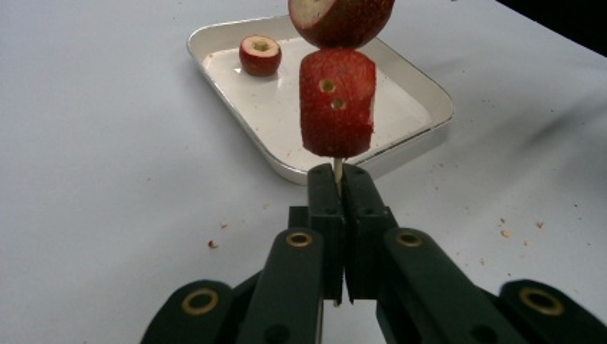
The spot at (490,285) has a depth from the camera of 153 millimetres.
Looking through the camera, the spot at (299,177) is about 157 millimetres away.
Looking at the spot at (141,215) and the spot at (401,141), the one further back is the spot at (401,141).
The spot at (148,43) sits 225 millimetres from the camera.
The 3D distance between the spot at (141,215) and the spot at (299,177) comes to 76 millimetres.
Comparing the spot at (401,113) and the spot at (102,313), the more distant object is the spot at (401,113).
